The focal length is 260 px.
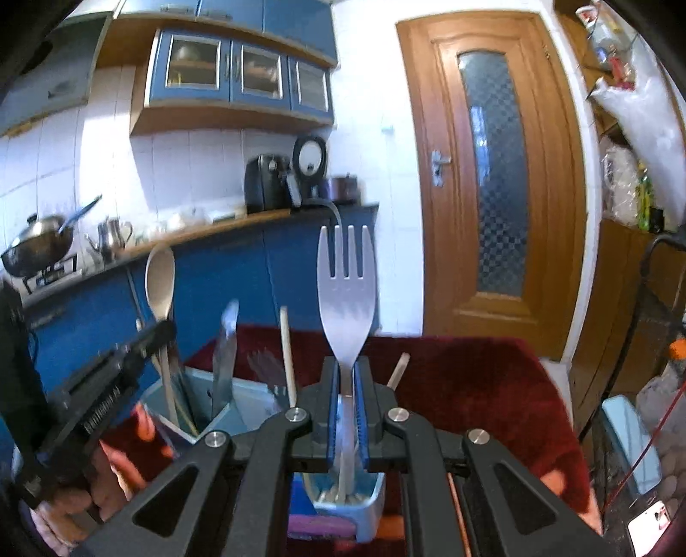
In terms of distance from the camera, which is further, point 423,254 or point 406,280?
point 406,280

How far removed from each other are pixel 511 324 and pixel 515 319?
3.2cm

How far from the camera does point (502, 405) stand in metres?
0.246

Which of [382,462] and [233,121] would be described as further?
[233,121]

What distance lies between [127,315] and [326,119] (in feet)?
4.561

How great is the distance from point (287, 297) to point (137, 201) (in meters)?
0.805

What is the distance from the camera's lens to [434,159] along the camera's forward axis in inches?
43.43

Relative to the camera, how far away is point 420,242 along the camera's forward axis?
4.414ft

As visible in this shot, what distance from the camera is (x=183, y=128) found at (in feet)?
2.859

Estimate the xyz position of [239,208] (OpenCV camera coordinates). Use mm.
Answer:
(-442, -380, 1014)

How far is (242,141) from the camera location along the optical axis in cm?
118.0

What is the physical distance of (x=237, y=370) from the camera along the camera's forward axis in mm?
372

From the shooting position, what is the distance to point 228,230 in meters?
0.719

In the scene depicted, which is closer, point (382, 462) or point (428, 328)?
point (382, 462)

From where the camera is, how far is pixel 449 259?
1256 millimetres

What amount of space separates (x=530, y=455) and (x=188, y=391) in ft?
1.109

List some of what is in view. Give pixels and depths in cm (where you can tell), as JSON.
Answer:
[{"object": "flat grey fork", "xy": [346, 295], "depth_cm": 13.7}, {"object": "red patterned cloth", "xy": [463, 377], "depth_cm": 31.0}, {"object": "small light-blue cup", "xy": [343, 501]}]

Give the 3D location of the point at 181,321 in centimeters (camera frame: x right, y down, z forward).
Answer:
(-46.1, 6.9, 64.5)
